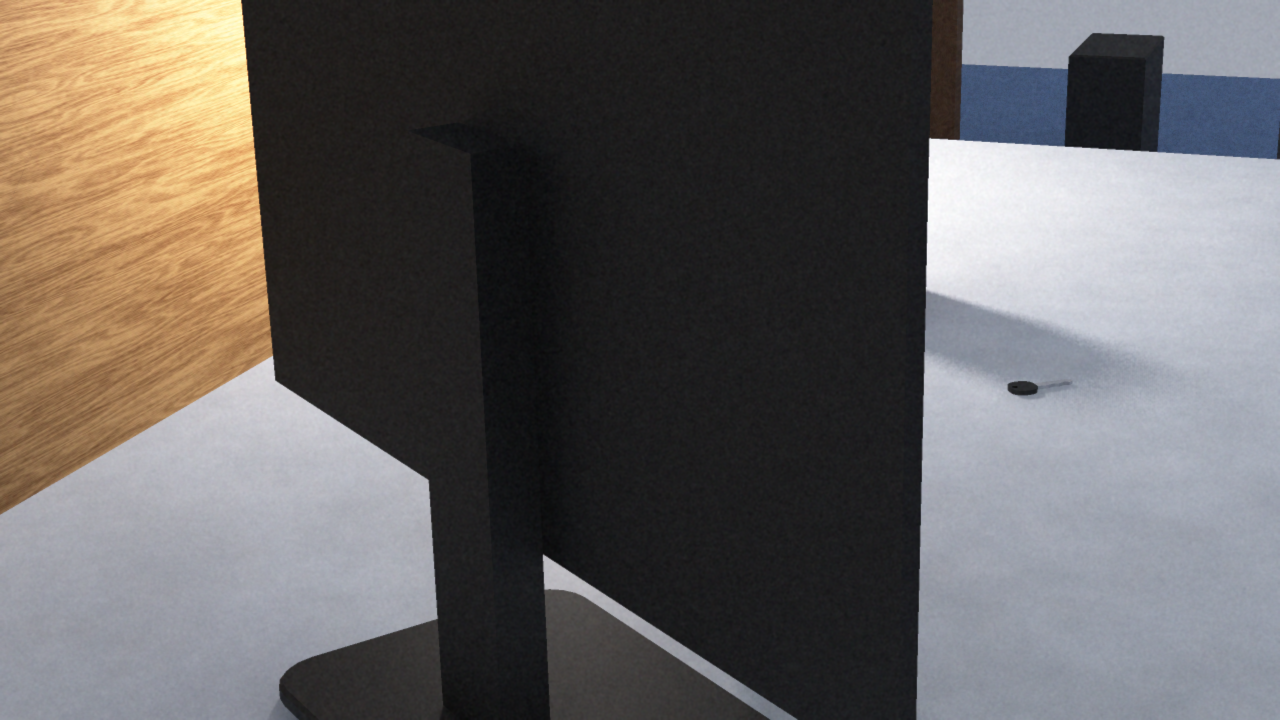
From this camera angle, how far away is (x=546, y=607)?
1.011m

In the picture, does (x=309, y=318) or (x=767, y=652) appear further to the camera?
(x=309, y=318)

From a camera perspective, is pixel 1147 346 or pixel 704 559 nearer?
pixel 704 559

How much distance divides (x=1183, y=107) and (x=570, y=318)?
181.26 inches

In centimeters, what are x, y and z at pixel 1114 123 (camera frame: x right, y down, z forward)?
(102.2, -50.9, 427.6)

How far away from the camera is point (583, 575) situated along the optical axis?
0.834m

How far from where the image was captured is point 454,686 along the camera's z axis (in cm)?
90.2

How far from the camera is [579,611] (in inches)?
39.58

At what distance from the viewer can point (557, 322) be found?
809 mm

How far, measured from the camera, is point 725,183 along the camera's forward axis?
2.261 feet

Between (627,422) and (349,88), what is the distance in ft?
0.825

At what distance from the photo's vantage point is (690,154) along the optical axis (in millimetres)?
704

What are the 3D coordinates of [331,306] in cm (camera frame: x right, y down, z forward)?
(-15.5, -2.7, 99.9)

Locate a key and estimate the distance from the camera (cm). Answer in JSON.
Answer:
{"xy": [1034, 387], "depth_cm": 132.0}

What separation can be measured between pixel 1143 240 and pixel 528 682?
0.951m

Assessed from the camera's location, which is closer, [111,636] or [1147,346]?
[111,636]

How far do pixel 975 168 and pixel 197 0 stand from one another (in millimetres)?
748

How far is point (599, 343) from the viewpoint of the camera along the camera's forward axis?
30.86 inches
